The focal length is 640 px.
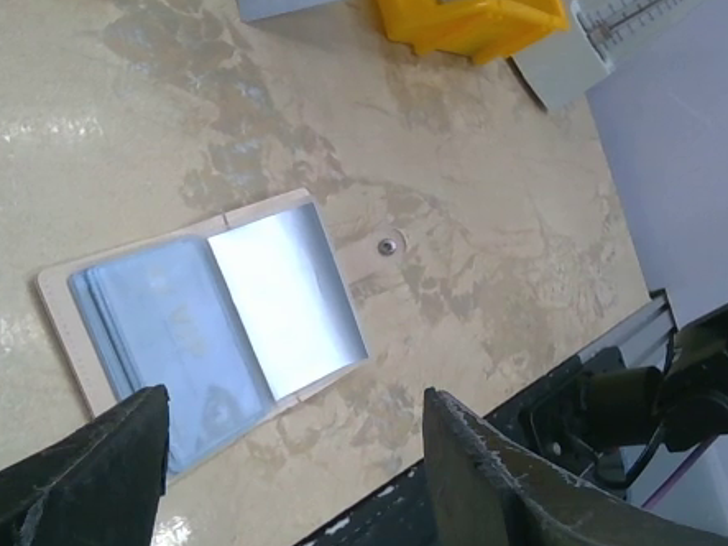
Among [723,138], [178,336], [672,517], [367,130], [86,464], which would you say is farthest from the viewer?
[723,138]

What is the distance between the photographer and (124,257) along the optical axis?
0.916 feet

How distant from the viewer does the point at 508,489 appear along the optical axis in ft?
0.282

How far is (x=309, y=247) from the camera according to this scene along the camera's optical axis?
32.5 cm

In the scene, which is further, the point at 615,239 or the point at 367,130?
the point at 615,239

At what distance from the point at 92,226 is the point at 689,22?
2.263 ft

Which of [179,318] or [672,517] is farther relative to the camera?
[672,517]

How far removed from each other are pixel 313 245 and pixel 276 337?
5.0 centimetres

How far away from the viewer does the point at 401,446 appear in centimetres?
38.9

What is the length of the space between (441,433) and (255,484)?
0.205m

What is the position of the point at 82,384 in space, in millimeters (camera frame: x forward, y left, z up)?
(254, 115, -45)

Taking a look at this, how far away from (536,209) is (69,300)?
1.480 feet

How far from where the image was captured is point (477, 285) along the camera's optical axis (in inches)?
19.58

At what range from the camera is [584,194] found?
2.290 feet

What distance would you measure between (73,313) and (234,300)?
76 millimetres

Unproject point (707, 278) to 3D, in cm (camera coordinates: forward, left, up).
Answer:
(75.2, -39.3, -0.7)

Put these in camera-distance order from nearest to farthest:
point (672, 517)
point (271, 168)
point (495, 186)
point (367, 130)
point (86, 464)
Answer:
point (86, 464) < point (271, 168) < point (367, 130) < point (495, 186) < point (672, 517)

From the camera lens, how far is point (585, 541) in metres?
0.064

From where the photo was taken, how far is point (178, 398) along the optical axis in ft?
0.897

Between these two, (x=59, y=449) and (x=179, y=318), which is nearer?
(x=59, y=449)

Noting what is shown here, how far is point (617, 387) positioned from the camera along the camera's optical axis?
1.704 feet

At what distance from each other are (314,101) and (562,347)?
31.8 centimetres

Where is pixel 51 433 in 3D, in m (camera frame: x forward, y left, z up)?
(0.242, 0.122, -0.063)
